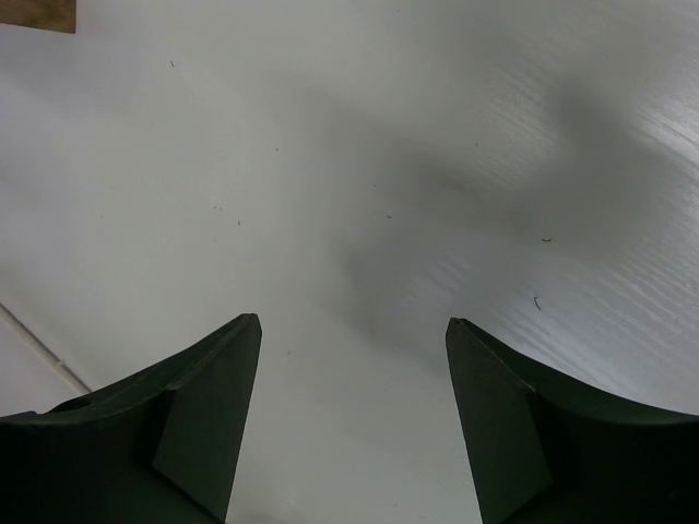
Along the approach axis only, how far from the fingertips to the wood block?
A) 14.6 inches B) 7.3 inches C) 10.4 inches
=> B) 7.3 inches
Would lining up on the wood block mean heading right?
A) Yes B) No
=> B) No
